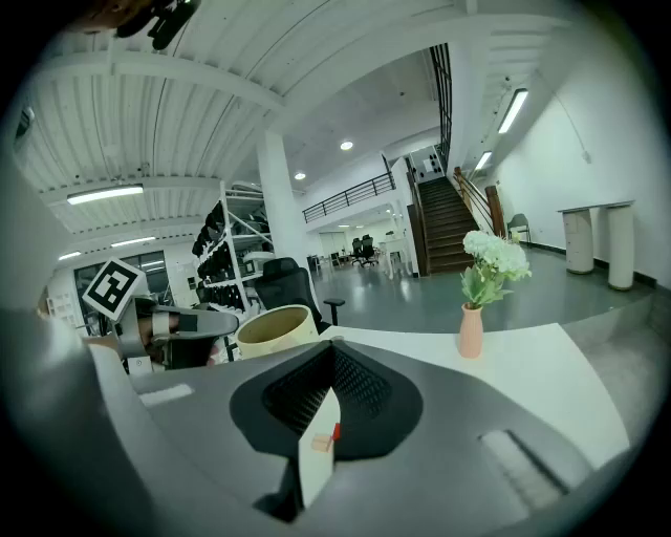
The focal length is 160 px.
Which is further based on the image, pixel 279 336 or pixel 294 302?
pixel 294 302

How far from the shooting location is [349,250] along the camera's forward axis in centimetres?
614.8

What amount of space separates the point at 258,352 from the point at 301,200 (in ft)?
25.221

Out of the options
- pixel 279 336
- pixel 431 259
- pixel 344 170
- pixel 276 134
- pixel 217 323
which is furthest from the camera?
pixel 344 170

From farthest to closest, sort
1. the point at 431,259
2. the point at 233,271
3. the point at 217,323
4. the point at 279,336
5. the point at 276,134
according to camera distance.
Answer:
the point at 431,259 > the point at 276,134 > the point at 233,271 > the point at 279,336 > the point at 217,323

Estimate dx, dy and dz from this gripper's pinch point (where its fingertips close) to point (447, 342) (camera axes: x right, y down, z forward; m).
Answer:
(0.321, 0.166, 0.249)

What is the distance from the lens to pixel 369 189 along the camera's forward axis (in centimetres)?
571.7

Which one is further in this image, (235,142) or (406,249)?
(406,249)

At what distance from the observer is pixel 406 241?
274.3 cm

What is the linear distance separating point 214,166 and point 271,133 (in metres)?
1.158

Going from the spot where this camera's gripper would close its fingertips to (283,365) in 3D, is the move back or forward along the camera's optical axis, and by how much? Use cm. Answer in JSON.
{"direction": "back", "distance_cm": 3.8}

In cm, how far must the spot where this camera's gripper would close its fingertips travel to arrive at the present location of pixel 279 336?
35.6

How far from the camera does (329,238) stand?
6400mm

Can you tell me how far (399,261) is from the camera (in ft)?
11.321

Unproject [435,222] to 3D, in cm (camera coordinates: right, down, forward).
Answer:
(223.5, -88.0, 306.3)

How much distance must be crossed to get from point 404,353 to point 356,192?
6.498 meters

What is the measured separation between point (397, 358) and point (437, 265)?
3.042m

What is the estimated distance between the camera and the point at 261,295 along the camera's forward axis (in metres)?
1.264

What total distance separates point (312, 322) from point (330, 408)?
188mm

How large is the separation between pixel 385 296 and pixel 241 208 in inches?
87.81

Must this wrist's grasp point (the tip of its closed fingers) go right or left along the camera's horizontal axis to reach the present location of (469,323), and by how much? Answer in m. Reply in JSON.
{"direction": "right", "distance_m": 0.305}

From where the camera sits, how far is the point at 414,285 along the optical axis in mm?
2309

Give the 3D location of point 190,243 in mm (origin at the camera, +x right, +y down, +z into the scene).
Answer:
(-4108, -553, 3623)

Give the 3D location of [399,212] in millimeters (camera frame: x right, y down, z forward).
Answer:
(1337, -1019, 2967)

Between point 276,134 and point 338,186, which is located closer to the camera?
point 276,134

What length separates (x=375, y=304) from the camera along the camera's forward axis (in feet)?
6.768

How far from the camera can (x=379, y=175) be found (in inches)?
216.60
